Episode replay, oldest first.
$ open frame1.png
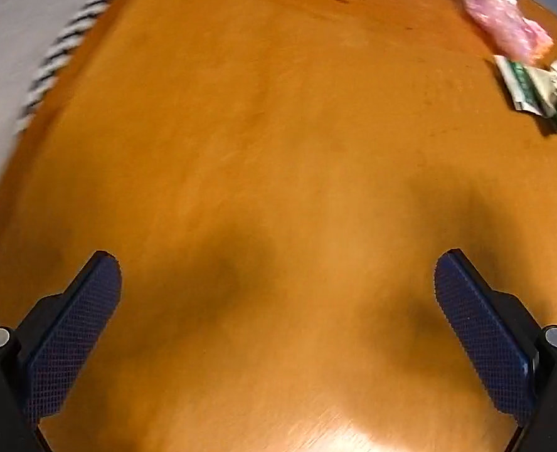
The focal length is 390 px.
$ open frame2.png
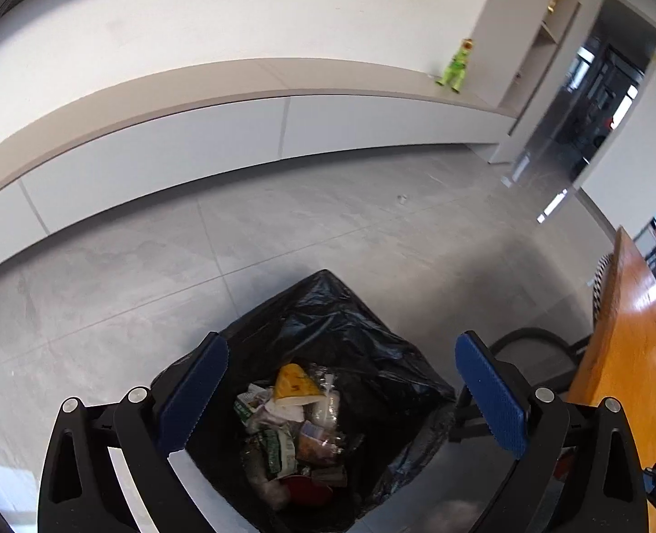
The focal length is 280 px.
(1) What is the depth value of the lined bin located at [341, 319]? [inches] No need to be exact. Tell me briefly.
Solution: About 17 inches from the camera.
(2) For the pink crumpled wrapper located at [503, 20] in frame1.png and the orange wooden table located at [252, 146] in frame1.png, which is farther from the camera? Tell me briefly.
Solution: The pink crumpled wrapper is further away.
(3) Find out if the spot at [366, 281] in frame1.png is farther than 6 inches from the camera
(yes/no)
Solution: yes
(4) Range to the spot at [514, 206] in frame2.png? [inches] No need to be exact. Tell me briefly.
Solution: Depth: 45 inches.
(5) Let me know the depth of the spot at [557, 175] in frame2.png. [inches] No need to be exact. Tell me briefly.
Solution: 70 inches.
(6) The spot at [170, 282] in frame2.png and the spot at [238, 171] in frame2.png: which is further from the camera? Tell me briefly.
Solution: It's the spot at [238, 171] in frame2.png.
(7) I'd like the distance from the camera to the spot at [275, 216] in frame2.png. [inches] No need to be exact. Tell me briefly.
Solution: It's about 31 inches away.
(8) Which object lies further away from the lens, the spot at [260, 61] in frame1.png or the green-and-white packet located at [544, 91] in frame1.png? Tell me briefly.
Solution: I'd go with the green-and-white packet located at [544, 91] in frame1.png.
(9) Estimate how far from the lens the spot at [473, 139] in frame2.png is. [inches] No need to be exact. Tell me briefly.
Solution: Its depth is about 41 inches.
